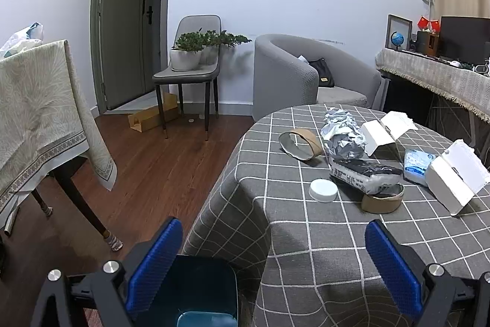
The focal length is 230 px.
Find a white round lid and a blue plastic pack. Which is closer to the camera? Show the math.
White round lid: pixel (323, 190), depth ≈ 23.7 cm
Blue plastic pack: pixel (416, 165), depth ≈ 27.7 cm
Depths: 23.7 < 27.7
Closer: white round lid
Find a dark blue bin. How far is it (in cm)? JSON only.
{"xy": [196, 311], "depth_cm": 52.2}
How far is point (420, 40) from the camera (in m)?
1.411
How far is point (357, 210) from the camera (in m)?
0.224
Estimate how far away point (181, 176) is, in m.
1.101
